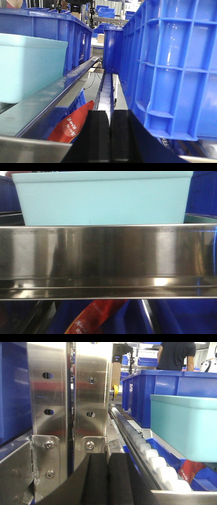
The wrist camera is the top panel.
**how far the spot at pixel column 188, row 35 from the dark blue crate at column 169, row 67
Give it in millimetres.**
around 39 mm

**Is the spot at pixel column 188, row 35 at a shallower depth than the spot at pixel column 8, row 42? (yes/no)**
yes

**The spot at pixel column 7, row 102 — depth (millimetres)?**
around 246 mm

